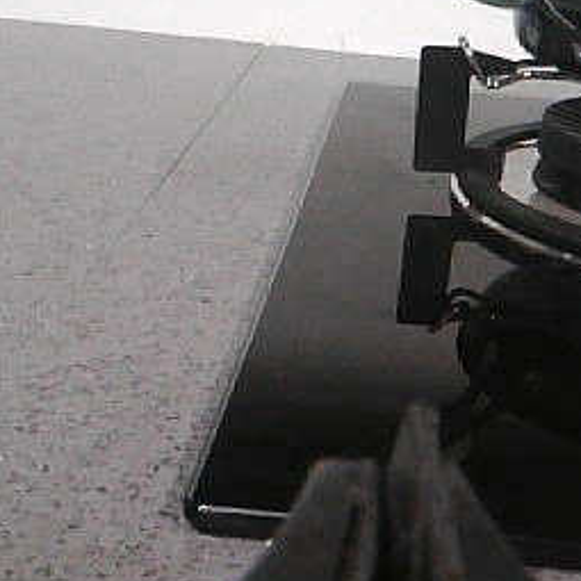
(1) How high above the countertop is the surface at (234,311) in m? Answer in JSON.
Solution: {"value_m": 0.000}
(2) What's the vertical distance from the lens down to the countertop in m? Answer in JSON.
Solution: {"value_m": 0.154}
